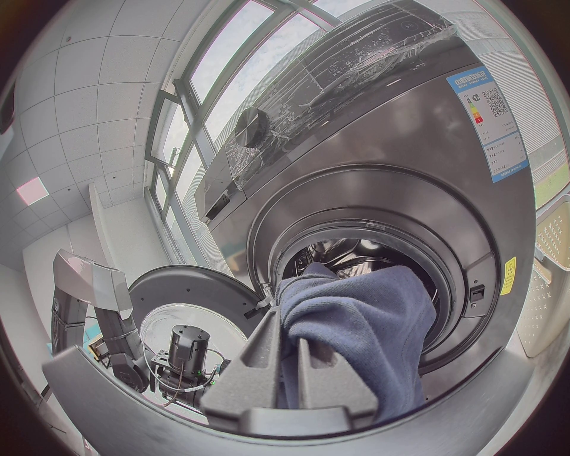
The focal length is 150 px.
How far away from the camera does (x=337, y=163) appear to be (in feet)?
0.526

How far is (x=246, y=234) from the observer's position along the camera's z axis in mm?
303

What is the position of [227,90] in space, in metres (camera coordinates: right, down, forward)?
(-0.553, -1.306, 1.105)

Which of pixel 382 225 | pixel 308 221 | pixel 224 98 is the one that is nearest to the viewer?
pixel 382 225

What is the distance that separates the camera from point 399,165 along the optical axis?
12.5 cm

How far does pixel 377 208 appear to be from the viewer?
0.531 feet

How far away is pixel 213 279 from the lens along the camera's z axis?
306mm

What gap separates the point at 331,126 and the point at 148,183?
4426 millimetres

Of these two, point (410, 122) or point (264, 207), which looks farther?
point (264, 207)

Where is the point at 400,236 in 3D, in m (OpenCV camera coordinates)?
(0.131, 0.010, 0.151)

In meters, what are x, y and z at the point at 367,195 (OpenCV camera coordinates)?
(0.093, -0.037, 0.162)

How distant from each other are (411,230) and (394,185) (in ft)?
0.180

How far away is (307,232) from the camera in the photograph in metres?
0.223

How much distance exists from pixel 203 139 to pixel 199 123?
263 mm

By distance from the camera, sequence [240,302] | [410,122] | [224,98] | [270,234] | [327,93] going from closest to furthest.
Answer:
[410,122] < [327,93] < [270,234] < [240,302] < [224,98]

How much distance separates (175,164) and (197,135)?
1014 mm

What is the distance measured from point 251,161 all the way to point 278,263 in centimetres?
18.1

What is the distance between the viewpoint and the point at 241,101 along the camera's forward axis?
1.086 meters

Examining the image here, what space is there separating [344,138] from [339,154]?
0.018 m

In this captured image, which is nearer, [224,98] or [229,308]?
[229,308]

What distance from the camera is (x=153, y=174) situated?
8.742ft

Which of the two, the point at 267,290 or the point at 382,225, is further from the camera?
the point at 267,290

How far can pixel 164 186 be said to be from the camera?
2.338m
